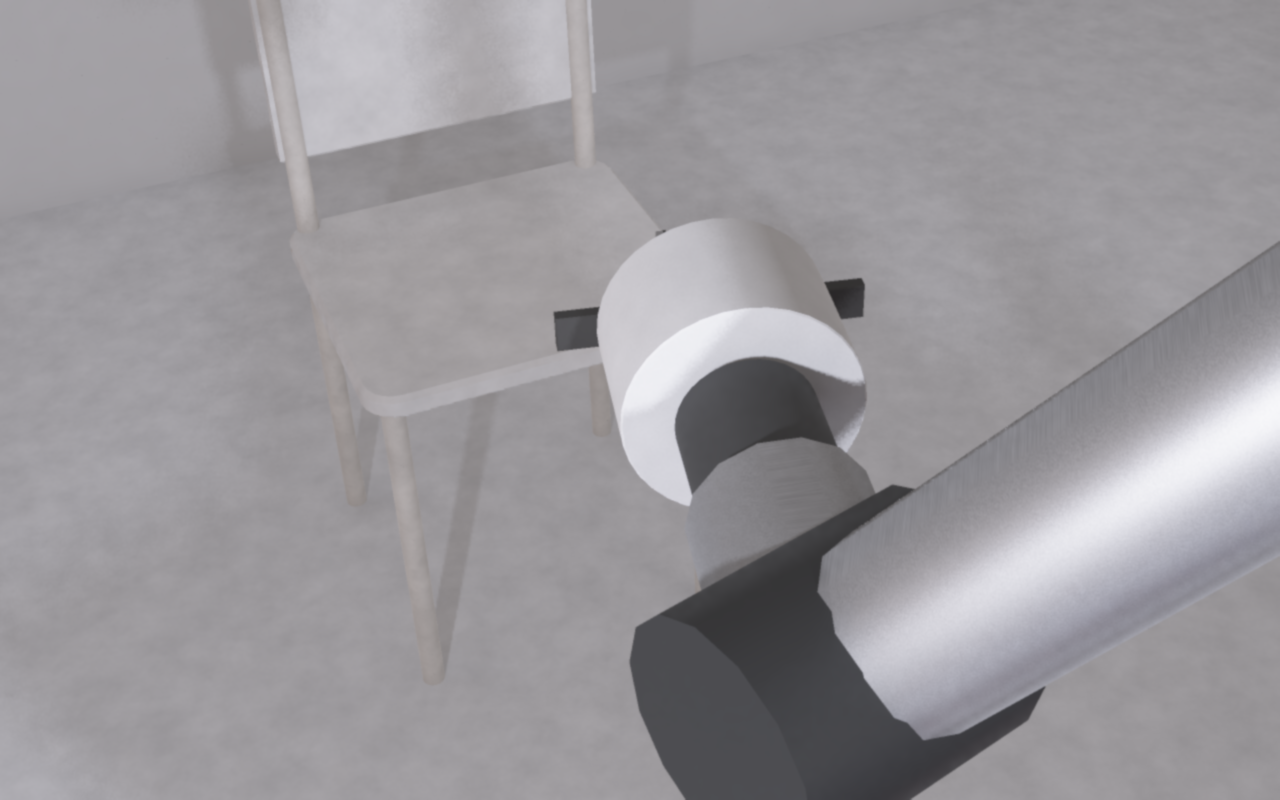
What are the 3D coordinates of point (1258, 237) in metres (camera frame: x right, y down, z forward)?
(1.063, -0.279, 2.932)

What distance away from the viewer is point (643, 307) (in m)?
0.57

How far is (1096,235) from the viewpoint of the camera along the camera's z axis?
2955mm

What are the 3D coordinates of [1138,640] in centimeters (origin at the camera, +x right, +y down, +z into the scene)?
(64.0, 30.9, 218.9)

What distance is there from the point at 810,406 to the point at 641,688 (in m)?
0.12

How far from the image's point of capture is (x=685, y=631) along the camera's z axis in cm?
44.4

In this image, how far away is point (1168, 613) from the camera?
1.343 ft

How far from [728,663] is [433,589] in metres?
1.91

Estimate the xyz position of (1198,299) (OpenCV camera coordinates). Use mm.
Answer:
(128, -23, 391)

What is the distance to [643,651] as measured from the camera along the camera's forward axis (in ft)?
1.54

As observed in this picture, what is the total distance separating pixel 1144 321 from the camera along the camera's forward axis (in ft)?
9.01

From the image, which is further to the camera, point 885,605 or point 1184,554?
point 885,605

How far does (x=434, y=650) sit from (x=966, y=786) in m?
0.67

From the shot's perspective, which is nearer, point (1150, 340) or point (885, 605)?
point (1150, 340)

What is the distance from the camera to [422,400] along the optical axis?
190.0 cm

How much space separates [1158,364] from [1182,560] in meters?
0.04

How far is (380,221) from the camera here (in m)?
2.19

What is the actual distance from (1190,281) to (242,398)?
5.108 ft

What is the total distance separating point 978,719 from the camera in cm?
44.5

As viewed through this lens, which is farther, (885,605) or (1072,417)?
(885,605)

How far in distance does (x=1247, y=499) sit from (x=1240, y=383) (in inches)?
1.04
